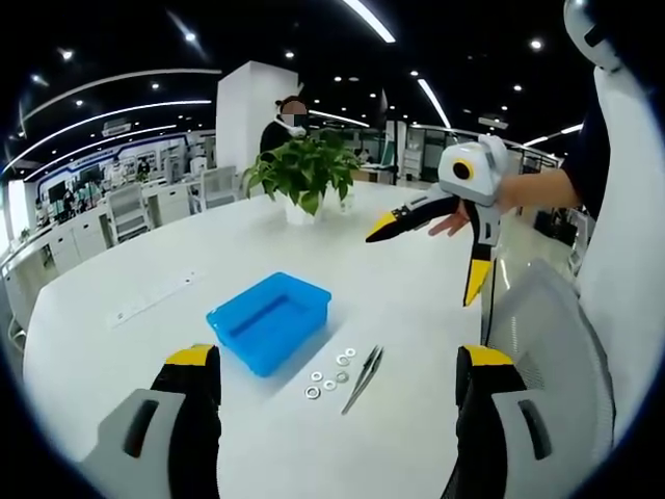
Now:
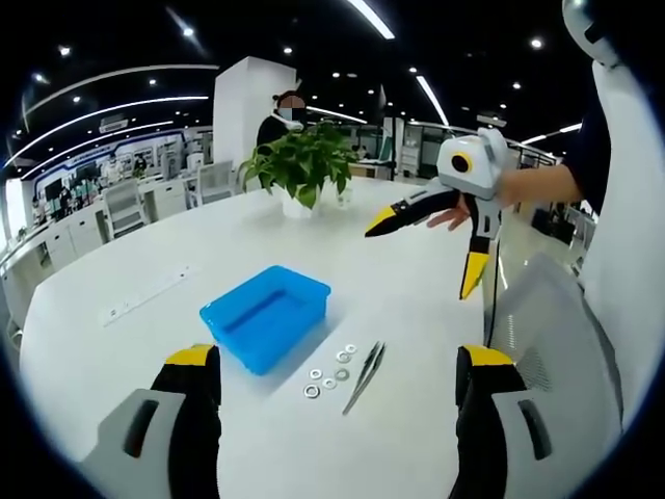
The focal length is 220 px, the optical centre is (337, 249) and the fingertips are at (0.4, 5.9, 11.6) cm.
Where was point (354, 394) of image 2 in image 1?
[352, 395]
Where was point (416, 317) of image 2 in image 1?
[415, 323]
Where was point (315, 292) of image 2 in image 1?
[316, 298]
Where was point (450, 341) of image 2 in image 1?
[450, 347]
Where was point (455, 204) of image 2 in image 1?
[455, 210]
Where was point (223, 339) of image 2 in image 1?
[229, 343]
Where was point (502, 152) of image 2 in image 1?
[502, 159]
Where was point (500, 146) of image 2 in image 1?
[500, 153]
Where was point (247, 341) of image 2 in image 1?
[252, 345]
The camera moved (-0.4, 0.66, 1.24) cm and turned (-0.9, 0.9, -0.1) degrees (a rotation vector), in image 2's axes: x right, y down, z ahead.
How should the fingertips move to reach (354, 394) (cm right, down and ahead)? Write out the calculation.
Same point in image 1: (352, 395)
Lens distortion: too large to triangulate
Estimated depth ≈ 21.8 cm
Right of the camera ≈ 2.0 cm
Down from the camera ≈ 17.0 cm
Offset = (right, down, depth) - fingertips = (2.0, 17.0, 21.8) - (0.4, 5.9, 11.6) = (1.6, 11.1, 10.2) cm
Between the fingers? no
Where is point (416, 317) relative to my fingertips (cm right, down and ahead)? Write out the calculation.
Same point in image 1: (415, 323)
Lens distortion: small
Without the rotation = (415, 323) rotated by (0.9, -0.9, 0.1) degrees = (411, 319)
Parallax in x = 411 - 416 = -5 px, too small to triangulate
Estimated depth ≈ 34.1 cm
Right of the camera ≈ 13.3 cm
Down from the camera ≈ 11.4 cm
Offset = (right, down, depth) - fingertips = (13.3, 11.4, 34.1) - (0.4, 5.9, 11.6) = (12.9, 5.5, 22.5) cm
Between the fingers? no
